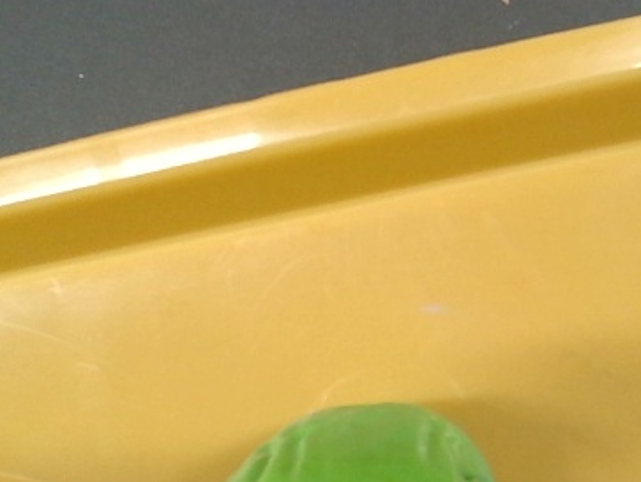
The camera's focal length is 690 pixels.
Prompt: Estimate the distance from the camera to the spot at pixel (244, 454). [mm] Number only.
Response: 186

Prompt: What is the distance between the spot at pixel (562, 87) and the spot at pixel (359, 196), measured point to point, in mm? Number only.
Response: 59

Prompt: Give the pixel coordinates of the tray floor.
Response: (576, 320)

